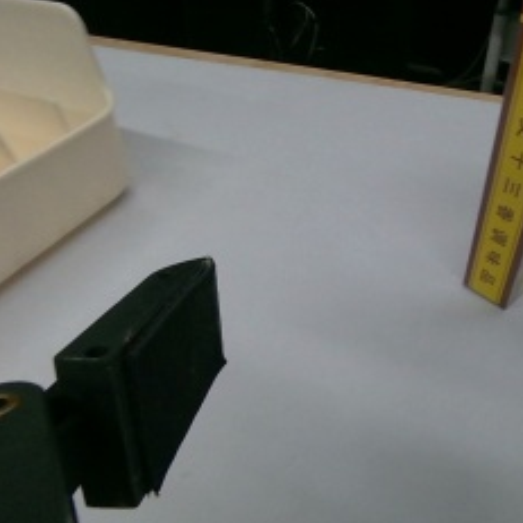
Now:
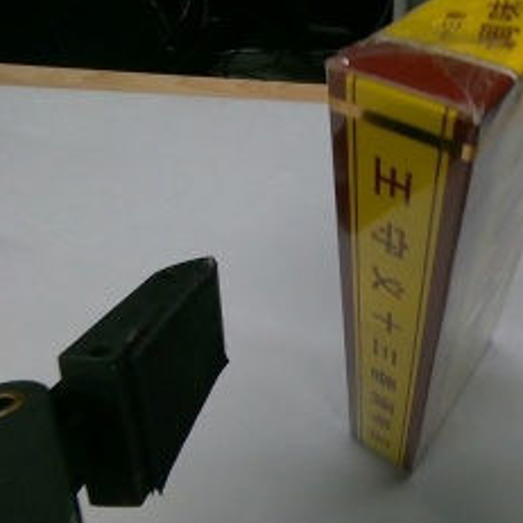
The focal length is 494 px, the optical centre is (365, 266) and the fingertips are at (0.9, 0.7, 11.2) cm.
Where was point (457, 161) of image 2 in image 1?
out of view
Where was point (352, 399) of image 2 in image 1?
[474, 242]
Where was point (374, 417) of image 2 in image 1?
[489, 255]
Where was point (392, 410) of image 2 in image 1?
[504, 244]
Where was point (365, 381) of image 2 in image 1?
[490, 220]
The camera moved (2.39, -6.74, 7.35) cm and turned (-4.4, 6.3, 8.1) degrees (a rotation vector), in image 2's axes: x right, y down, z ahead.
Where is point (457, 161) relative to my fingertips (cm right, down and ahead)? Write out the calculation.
In image 1: out of view, so can't triangulate
Estimated depth ≈ 6.6 cm
Right of the camera = (x - centre x) · depth / focal length = (457 - 365) · 6.6 / 494 = 1.2 cm
Down from the camera = (y - centre y) · depth / focal length = (161 - 266) · 6.6 / 494 = -1.4 cm
From the fingertips = (right, down, depth) - fingertips = (1.2, -1.4, 6.6) - (0.9, 0.7, 11.2) = (0.3, -2.1, -4.6) cm
Between the fingers? no
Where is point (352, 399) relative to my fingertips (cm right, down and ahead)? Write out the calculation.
In image 1: (474, 242)
Lens distortion: small
With the camera's turn undone = (474, 242) rotated by (4.4, -6.3, -8.1) degrees = (412, 193)
Disparity in y = 193 - 399 = -206 px
Pixels from centre = 193 - 266 = -73 px
Depth = (focal length · move down - pixels from centre · move ahead) / disparity = (494 · (-6.74) - (-73) · 7.35) / (-206) = (-3329.56 - (-536.55)) / (-206) = -2793.01 / (-206) = 13.6 cm
Right of the camera = (x - centre x) · depth / focal length = (352 - 365) · 13.6 / 494 = -0.4 cm
Down from the camera = (y - centre y) · depth / focal length = (399 - 266) · 13.6 / 494 = 3.7 cm
From the fingertips = (right, down, depth) - fingertips = (-0.4, 3.7, 13.6) - (0.9, 0.7, 11.2) = (-1.3, 3.0, 2.4) cm
Between the fingers? no
